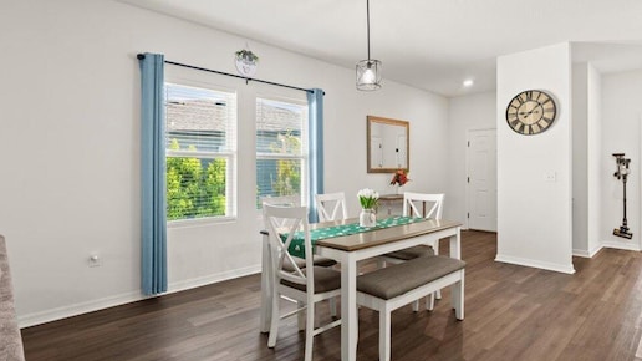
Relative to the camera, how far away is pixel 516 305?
3.47 metres

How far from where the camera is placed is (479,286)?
158 inches

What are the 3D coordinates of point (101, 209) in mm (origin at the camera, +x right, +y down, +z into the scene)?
(-1877, 248, 3392)

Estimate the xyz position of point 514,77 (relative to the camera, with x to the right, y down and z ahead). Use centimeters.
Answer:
(248, -131, 497)

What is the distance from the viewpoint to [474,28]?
404cm

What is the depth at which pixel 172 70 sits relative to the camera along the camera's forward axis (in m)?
3.79

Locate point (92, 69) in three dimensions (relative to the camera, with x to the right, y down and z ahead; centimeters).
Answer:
(-192, -94, 332)

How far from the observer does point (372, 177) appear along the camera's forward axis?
602 cm

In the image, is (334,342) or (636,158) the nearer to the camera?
(334,342)

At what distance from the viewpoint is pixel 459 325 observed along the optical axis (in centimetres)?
305

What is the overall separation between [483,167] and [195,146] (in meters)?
5.55

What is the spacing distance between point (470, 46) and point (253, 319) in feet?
12.7

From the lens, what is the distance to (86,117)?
10.8 feet

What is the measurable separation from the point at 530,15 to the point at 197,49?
129 inches

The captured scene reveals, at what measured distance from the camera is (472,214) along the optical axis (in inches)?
301

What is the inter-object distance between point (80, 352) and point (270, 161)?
8.76ft

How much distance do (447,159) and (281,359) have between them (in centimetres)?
622

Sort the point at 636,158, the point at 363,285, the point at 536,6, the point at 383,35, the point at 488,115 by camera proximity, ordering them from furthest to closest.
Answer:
the point at 488,115 → the point at 636,158 → the point at 383,35 → the point at 536,6 → the point at 363,285

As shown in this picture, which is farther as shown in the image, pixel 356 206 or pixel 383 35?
pixel 356 206

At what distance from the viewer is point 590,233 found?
17.5 feet

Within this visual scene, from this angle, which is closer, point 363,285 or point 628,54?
point 363,285

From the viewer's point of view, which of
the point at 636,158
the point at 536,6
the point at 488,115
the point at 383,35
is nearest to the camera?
the point at 536,6

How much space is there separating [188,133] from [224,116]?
459 mm
